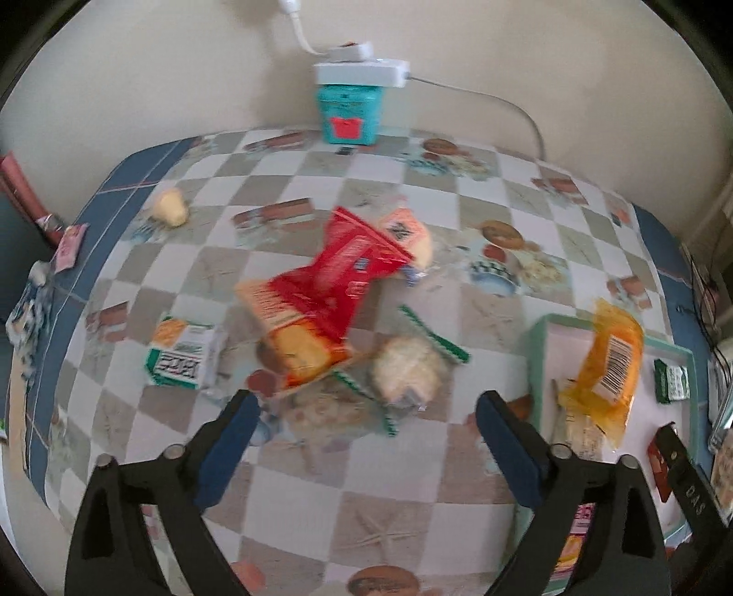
If you stretched a string from the green-and-white packet @ [181, 355] straight to the pale bun @ [406, 374], how long would it be? Measure in centimetres. -> 16.9
In terms of distance from the camera, does the red packet @ [330, 284] exceed the teal box @ [351, 113]? -> No
Is the green-and-white packet @ [181, 355] nearer than 40 cm to the camera or not? -> Yes
Is the pale bun @ [406, 374] nearer to the camera than the small pale snack @ [170, 211], or the other way round? -> pale bun
